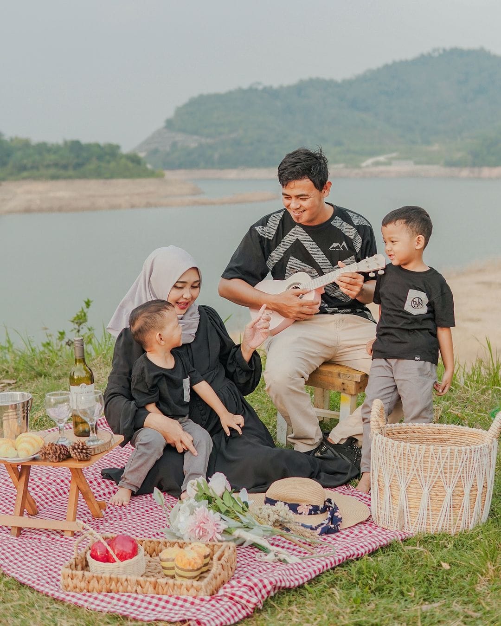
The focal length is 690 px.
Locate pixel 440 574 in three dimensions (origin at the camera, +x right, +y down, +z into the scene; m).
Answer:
(0.79, 1.09, 2.90)

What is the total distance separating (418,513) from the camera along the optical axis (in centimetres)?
330

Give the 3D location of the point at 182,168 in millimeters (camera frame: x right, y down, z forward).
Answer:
(-2228, -4744, 22750)

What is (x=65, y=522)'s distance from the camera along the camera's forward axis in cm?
333

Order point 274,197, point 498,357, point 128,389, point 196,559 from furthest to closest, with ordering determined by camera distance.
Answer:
point 274,197 > point 498,357 > point 128,389 > point 196,559

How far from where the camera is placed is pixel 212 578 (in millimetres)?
2656

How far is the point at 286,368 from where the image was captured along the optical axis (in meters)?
4.30

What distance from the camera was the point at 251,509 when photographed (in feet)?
10.8

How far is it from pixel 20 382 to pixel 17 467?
3.15 meters

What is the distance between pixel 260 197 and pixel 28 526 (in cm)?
1378

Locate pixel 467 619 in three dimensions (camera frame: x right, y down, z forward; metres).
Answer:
(0.80, 1.13, 2.57)

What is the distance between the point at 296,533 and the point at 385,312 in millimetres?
1370

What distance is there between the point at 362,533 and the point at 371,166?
17033mm

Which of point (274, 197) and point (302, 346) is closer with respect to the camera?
point (302, 346)

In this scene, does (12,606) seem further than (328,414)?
No

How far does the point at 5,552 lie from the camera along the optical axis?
3145 mm

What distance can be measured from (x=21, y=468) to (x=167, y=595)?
111 centimetres

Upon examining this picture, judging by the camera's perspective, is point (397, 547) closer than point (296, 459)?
Yes

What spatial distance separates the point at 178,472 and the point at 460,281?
11.0 metres

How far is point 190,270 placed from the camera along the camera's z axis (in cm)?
393

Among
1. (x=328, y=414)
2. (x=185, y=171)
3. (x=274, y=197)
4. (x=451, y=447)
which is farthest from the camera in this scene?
(x=185, y=171)

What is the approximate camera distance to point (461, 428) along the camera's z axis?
365cm

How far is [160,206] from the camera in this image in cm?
1728
